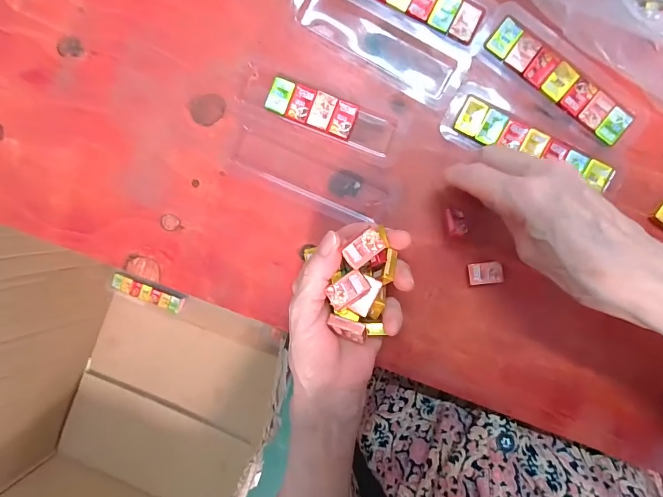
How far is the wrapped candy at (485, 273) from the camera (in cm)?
29.4
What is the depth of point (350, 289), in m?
0.234
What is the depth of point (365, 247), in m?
0.233
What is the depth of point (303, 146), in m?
0.289
